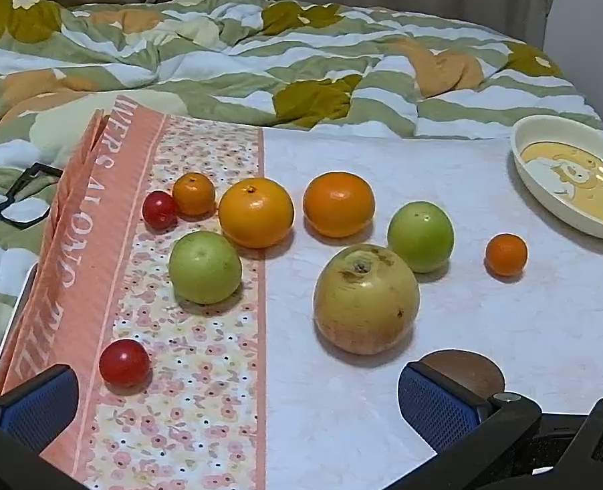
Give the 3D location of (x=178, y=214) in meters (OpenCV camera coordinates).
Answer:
(-0.106, -0.026, 0.425)

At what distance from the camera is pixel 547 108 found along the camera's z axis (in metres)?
0.99

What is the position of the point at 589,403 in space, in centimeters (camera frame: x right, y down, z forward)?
(21.8, 11.4, 31.5)

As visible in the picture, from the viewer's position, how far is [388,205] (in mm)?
452

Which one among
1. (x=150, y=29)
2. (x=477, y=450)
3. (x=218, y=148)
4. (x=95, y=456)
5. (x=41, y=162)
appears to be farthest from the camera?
(x=150, y=29)

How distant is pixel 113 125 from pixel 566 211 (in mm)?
472

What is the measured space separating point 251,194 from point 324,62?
29.68 inches

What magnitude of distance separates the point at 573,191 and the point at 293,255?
0.32 m

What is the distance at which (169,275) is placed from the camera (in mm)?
344

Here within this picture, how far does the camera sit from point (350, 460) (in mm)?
283

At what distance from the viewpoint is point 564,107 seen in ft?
3.27

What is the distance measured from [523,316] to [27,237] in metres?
0.64

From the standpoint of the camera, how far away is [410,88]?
3.113 ft

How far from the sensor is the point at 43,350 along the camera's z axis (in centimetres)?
30.1

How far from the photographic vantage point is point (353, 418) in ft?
1.00

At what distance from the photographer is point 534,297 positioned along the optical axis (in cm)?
38.5

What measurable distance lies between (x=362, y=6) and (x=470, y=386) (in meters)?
1.48

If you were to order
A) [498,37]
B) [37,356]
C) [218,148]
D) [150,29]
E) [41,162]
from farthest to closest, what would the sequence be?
[498,37]
[150,29]
[41,162]
[218,148]
[37,356]

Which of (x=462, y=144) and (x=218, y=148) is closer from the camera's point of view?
(x=218, y=148)

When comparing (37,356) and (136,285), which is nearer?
(37,356)

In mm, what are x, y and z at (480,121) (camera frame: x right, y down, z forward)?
(372, -251, 961)

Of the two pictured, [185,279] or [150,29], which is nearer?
[185,279]

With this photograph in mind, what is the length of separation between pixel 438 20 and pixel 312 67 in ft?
1.88
